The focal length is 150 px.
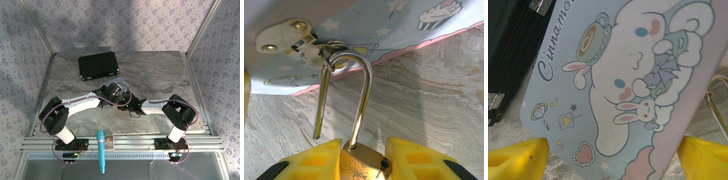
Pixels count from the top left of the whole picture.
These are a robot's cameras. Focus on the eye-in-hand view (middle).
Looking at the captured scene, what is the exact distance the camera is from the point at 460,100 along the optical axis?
0.08 meters

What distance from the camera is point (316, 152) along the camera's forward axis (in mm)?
73

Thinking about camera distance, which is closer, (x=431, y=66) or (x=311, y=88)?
(x=431, y=66)

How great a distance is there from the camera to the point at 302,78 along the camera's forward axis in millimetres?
91

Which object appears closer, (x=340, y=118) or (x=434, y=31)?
(x=434, y=31)

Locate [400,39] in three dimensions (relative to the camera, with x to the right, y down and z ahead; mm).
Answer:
(18, -26, 74)

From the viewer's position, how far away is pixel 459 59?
80mm

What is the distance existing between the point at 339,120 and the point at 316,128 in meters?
0.03

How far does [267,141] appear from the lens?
0.16 m

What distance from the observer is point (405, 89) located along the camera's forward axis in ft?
0.30

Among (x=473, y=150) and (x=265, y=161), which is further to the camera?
(x=265, y=161)

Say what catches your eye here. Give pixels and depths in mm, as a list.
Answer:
- padlock [364, 161]: 76 mm

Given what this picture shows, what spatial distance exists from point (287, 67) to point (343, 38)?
0.107 feet

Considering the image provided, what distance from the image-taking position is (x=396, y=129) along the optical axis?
93 mm

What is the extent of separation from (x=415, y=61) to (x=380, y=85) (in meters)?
0.03

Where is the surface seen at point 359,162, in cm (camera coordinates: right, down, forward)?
(-0.3, 3.8, 7.6)

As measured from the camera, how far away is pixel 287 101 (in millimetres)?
144

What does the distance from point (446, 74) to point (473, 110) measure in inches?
0.91
